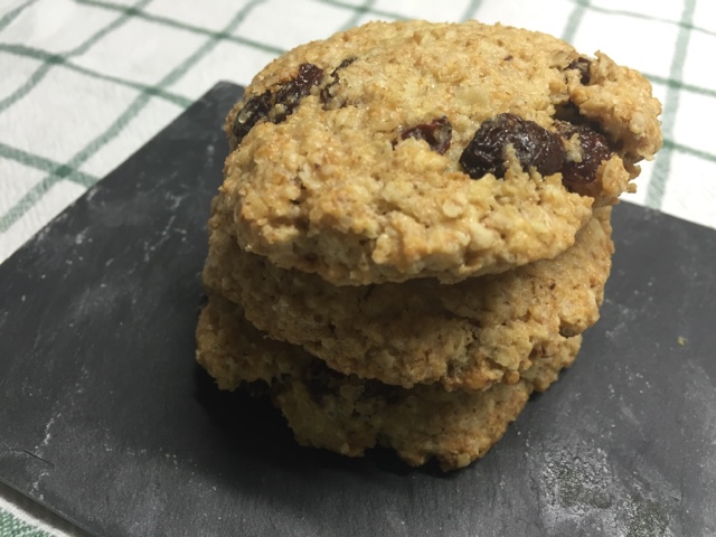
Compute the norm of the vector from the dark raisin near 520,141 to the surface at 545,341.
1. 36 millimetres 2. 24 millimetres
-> 1.
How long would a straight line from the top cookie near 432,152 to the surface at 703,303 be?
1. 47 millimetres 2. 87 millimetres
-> 2.
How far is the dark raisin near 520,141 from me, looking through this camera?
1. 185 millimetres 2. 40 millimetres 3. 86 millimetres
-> 1.
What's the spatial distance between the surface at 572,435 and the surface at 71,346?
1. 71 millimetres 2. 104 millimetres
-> 2.
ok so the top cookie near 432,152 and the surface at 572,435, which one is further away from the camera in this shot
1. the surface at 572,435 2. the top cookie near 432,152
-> 1.
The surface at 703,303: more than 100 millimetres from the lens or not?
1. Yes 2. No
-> 1.
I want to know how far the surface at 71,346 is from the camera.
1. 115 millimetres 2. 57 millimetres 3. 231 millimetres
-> 3.
